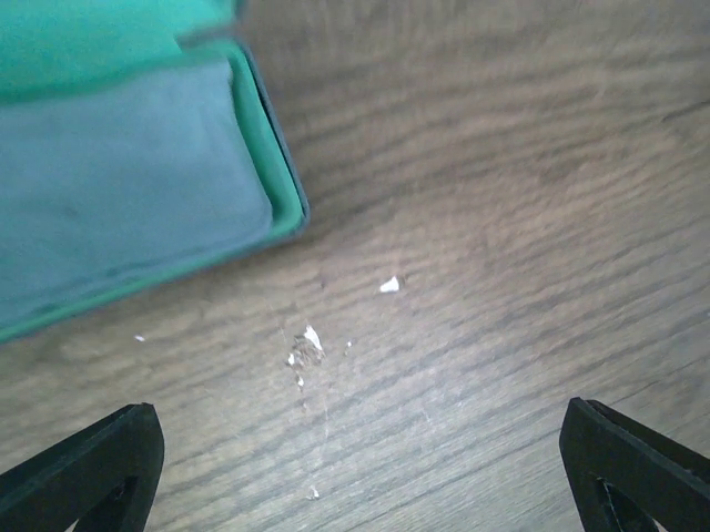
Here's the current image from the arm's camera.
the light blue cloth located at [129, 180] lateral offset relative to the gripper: Left 0.08 m
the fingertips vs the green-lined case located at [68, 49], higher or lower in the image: Lower
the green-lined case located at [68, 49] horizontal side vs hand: Left
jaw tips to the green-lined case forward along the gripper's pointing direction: 0.07 m
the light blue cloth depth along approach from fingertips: 0.07 m
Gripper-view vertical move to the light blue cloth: Up
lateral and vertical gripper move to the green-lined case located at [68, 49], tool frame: Left 0.08 m; up 0.08 m
